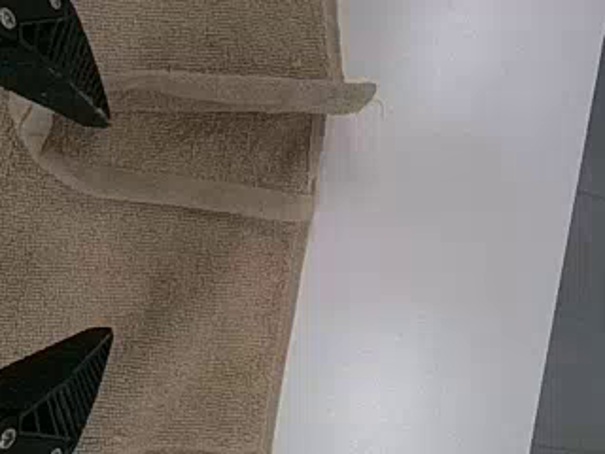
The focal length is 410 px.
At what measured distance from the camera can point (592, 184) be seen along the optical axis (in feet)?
4.60

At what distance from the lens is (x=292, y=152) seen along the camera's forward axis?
0.23 metres

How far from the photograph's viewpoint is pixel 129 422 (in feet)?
0.67

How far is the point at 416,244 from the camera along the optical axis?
0.28m

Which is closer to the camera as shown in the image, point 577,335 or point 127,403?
point 127,403

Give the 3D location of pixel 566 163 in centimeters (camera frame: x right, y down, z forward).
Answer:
(19.1, -4.6, 31.1)

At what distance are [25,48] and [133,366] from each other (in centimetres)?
15.6

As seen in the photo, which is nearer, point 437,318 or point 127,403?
point 127,403

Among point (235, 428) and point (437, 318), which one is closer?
point (235, 428)

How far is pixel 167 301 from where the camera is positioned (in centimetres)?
21.4

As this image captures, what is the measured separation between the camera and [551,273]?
1.011 ft

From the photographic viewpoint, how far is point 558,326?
1374 mm

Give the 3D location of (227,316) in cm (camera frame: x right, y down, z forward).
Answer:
(-4.1, 5.0, 22.5)

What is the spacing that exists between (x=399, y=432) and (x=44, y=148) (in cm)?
27.2

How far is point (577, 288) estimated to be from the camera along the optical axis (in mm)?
1393

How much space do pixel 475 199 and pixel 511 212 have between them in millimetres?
31

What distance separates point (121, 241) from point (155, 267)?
22 mm

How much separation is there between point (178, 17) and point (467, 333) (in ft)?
0.87

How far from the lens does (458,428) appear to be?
0.948 ft

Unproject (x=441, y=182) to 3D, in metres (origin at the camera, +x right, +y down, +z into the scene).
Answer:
(0.092, -0.030, 0.280)

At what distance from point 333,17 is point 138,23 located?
110mm

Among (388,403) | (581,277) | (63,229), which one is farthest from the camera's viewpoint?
(581,277)

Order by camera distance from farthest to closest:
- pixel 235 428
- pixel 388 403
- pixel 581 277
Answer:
pixel 581 277 → pixel 388 403 → pixel 235 428
